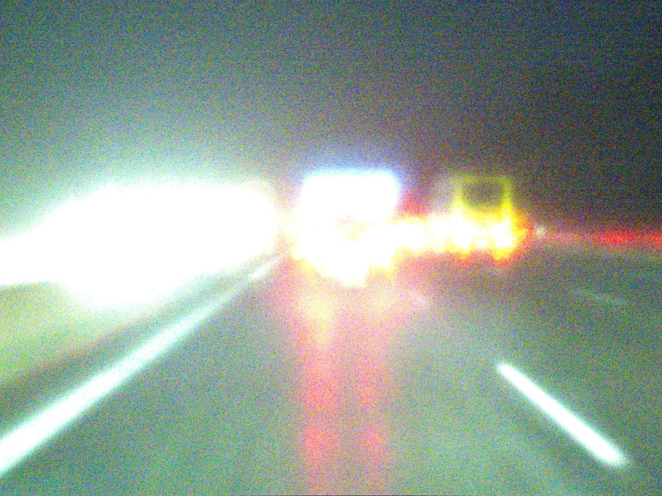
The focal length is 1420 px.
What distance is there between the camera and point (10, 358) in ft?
43.6

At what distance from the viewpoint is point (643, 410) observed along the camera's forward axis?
1179 cm

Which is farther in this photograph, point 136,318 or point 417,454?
point 136,318

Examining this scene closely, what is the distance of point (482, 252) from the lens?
228 ft

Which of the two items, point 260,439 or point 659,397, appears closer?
point 260,439

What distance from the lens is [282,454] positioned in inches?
364

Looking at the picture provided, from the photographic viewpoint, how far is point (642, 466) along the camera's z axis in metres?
9.02

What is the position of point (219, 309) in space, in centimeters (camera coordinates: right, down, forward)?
(-192, 105, 2435)

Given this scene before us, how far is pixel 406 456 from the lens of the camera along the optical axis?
939 centimetres

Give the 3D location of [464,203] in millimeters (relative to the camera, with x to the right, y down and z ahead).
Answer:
(6558, -2187, 69456)

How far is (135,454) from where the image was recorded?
30.2 feet

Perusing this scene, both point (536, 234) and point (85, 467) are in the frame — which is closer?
point (85, 467)

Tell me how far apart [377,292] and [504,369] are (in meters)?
14.3

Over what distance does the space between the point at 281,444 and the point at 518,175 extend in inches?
2384

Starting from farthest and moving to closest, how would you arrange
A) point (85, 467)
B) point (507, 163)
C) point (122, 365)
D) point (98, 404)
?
point (507, 163) > point (122, 365) > point (98, 404) > point (85, 467)

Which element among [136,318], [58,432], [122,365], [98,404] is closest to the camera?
[58,432]

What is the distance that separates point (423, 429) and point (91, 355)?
20.9 ft

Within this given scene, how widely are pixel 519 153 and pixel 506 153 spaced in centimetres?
68

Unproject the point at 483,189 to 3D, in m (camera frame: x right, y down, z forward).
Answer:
(7.48, -2.85, 69.45)

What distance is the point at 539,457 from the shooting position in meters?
9.25

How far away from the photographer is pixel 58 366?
1474 cm

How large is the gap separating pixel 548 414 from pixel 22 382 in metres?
5.04

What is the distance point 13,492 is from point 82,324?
30.2ft
